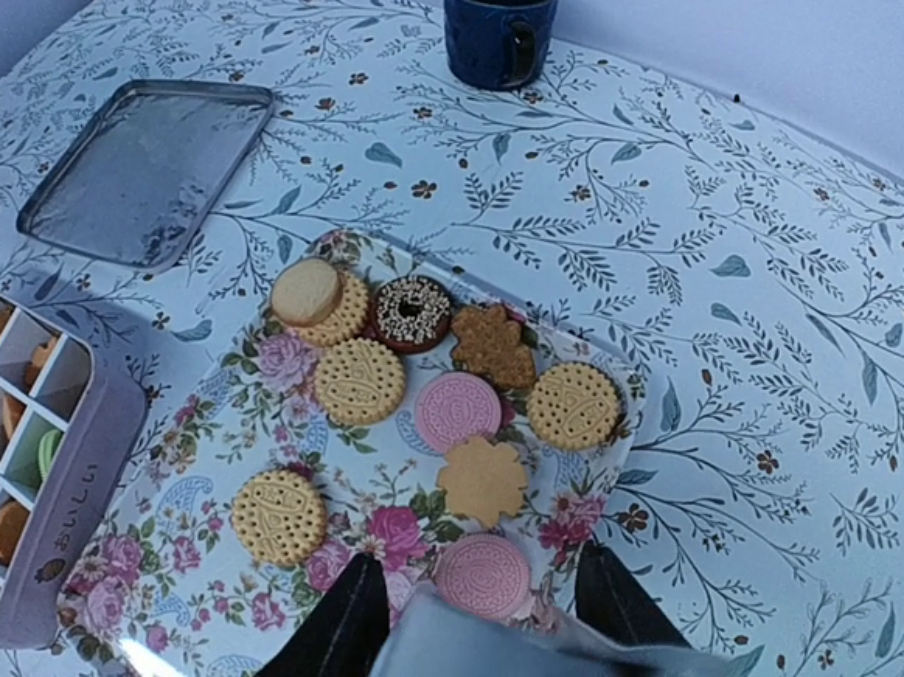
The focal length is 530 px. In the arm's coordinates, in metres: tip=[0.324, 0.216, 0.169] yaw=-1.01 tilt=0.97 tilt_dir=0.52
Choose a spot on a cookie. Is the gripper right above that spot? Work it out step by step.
Cookie: pixel (278, 510)
Where the gripper would land: (463, 578)
Gap right in the image ≈ -0.088 m
Gap up in the image ≈ 0.028 m
Image right, in the arm's axes = (cos(yaw), sin(yaw)) = (cos(-1.01), sin(-1.01)) = (0.532, -0.847)
Image up, in the arm's axes = (-sin(yaw), cos(yaw)) = (0.847, 0.532)
Move = gap right × image right + gap up × image up = -0.088 × (0.532, -0.847) + 0.028 × (0.847, 0.532) = (-0.023, 0.089) m
New position = tip + move = (0.324, 0.216) + (-0.023, 0.089) = (0.301, 0.305) m
Length of the move = √((-0.023)² + 0.089²) = 0.092 m
Lined up (within 0.02 m)? 0.092 ≥ 0.02, so no
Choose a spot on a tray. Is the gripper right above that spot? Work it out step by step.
Tray: pixel (129, 191)
Where the gripper would land: (463, 578)
Gap right in the image ≈ -0.255 m
Gap up in the image ≈ 0.246 m
Image right, in the arm's axes = (cos(yaw), sin(yaw)) = (cos(-1.01), sin(-1.01)) = (0.532, -0.847)
Image up, in the arm's axes = (-sin(yaw), cos(yaw)) = (0.847, 0.532)
Move = gap right × image right + gap up × image up = -0.255 × (0.532, -0.847) + 0.246 × (0.847, 0.532) = (0.073, 0.347) m
New position = tip + move = (0.324, 0.216) + (0.073, 0.347) = (0.397, 0.563) m
Length of the move = √(0.073² + 0.347²) = 0.355 m
Lined up (within 0.02 m)? 0.355 ≥ 0.02, so no
